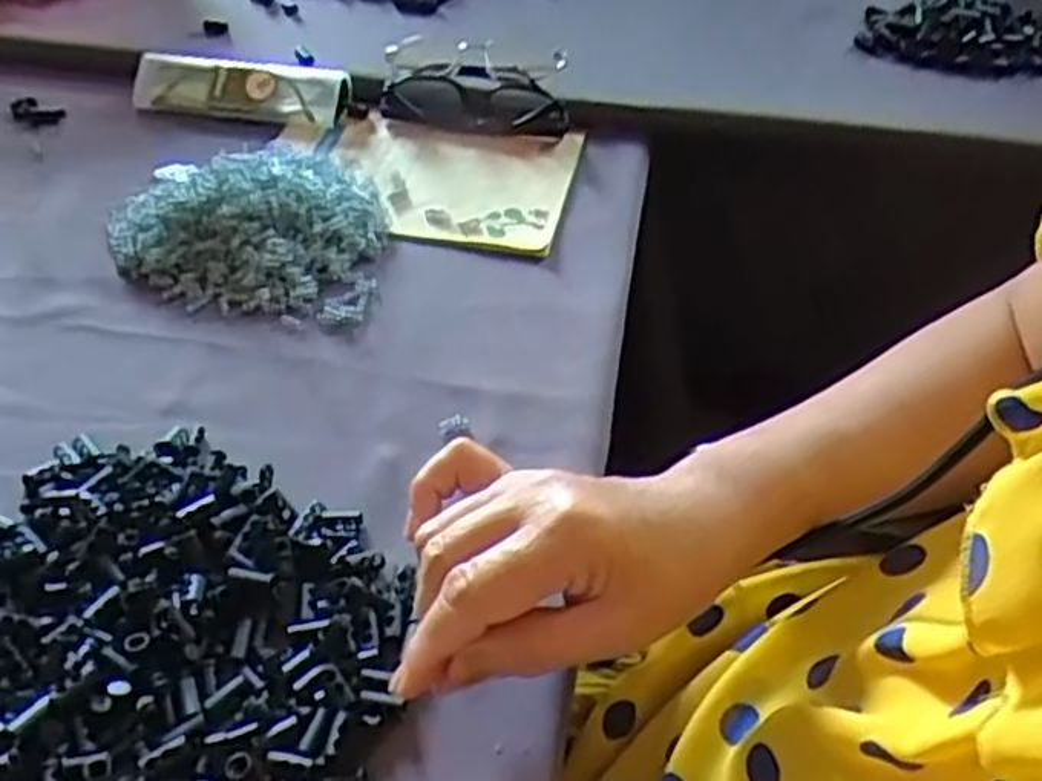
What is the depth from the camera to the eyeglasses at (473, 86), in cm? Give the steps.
Edges: (381, 90), (567, 111)
Real span across the line of sight ≈ 13.4 cm
Apparent span = √((567 - 381)² + (111 - 90)²) = 187 px
Focal length ≈ 950 px
Depth = focal length · real span / apparent span = 950 · 13.4 / 187 = 68.1 cm
